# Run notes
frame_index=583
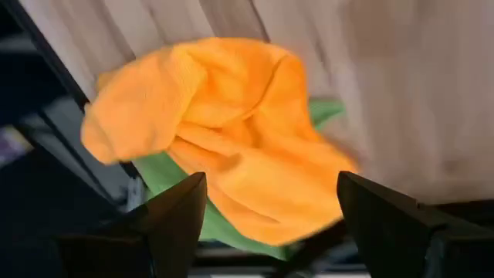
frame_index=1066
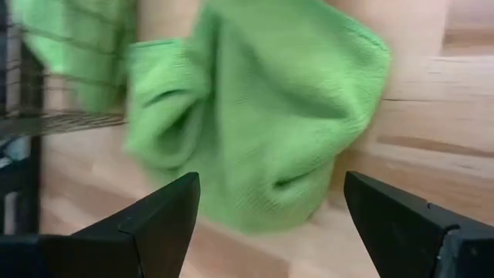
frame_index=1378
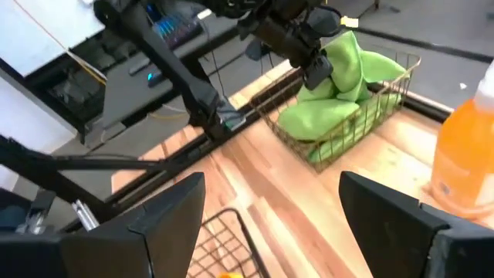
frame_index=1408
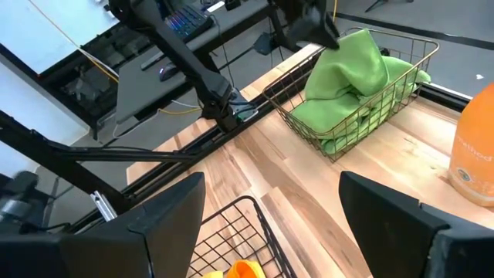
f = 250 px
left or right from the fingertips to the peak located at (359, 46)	Right
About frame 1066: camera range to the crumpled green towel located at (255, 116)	14 centimeters
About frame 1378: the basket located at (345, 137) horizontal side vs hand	Right
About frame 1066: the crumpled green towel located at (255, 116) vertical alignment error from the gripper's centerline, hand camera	2 centimeters up
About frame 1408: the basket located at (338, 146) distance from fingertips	45 centimeters
